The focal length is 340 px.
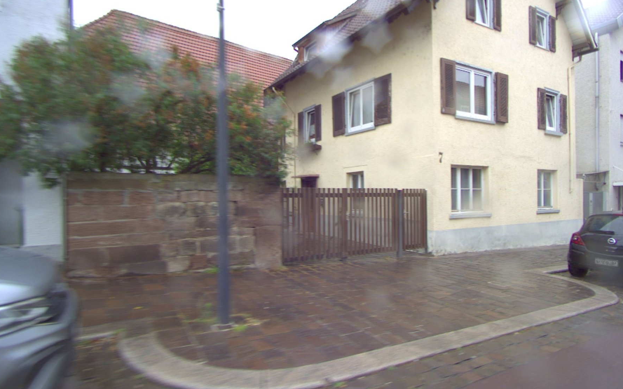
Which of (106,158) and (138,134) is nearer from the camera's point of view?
(106,158)

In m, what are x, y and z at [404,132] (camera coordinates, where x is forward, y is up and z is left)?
(10.34, 1.78, -2.79)

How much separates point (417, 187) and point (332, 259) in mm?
3479

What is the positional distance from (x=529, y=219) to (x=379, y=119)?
635cm

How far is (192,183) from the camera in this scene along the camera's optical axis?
6285mm

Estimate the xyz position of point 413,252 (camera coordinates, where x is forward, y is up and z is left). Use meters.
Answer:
(9.84, -1.59, -2.91)

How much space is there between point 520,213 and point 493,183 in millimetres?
1839

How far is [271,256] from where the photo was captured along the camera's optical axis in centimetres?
708

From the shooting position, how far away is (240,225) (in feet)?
22.2

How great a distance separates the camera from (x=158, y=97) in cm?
525

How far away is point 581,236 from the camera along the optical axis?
6913 mm

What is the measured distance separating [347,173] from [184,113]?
7512 millimetres

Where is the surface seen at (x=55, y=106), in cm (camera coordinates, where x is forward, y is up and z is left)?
(471, 115, 348)

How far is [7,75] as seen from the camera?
4920mm

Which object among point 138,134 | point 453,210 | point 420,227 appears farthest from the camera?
point 453,210

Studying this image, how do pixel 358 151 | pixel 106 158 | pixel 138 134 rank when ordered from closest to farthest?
pixel 106 158, pixel 138 134, pixel 358 151

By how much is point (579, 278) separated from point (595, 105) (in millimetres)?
12329

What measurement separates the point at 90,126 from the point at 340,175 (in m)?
8.66

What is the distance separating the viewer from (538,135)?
1239 cm

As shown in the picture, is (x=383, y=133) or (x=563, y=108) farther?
(x=563, y=108)

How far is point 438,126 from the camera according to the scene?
9.75m

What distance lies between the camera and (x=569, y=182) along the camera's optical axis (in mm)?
13478
